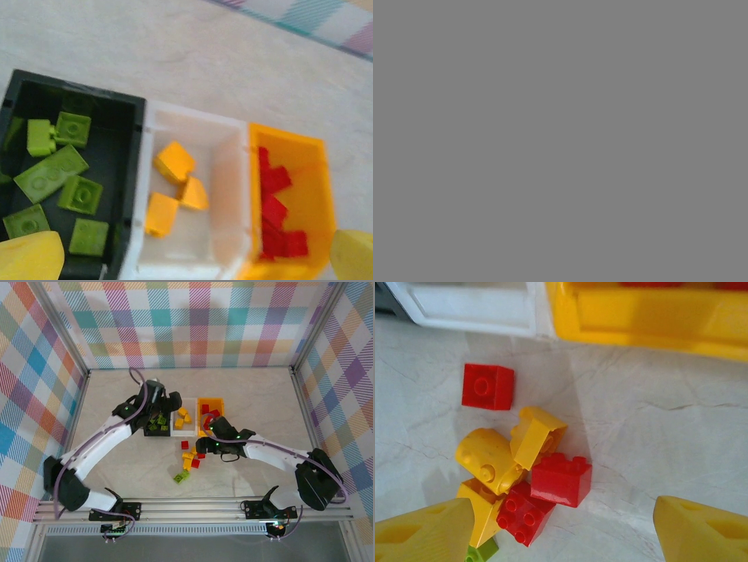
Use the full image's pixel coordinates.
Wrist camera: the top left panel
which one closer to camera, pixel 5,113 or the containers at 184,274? pixel 5,113
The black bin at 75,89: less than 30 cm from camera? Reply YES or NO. YES
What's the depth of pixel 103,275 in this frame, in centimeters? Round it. 24 cm
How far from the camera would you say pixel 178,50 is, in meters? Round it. 0.41 m
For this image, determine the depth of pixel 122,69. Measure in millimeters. 366 mm
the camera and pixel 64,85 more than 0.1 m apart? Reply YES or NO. YES
